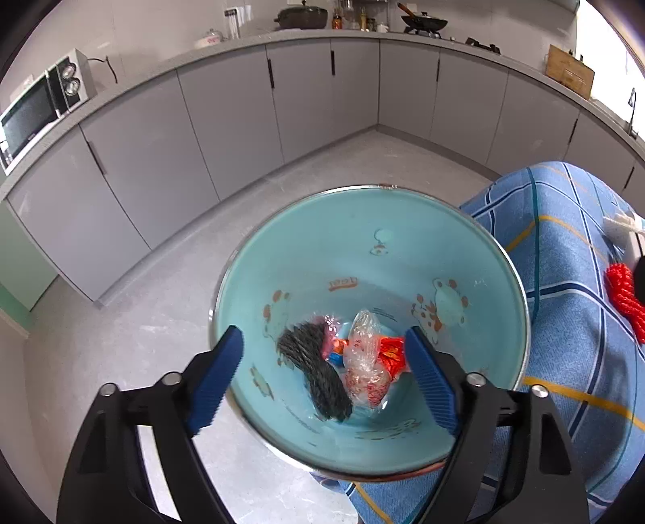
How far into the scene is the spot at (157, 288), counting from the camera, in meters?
about 0.888 meters
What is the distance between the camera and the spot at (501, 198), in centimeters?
about 25.7 centimeters
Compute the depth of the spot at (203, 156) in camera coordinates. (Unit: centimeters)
about 86.1 centimeters
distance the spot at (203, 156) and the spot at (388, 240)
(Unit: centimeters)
about 92.4 centimeters
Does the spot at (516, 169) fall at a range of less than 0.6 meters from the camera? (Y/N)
N
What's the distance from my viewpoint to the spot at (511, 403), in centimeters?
about 5.5 centimeters
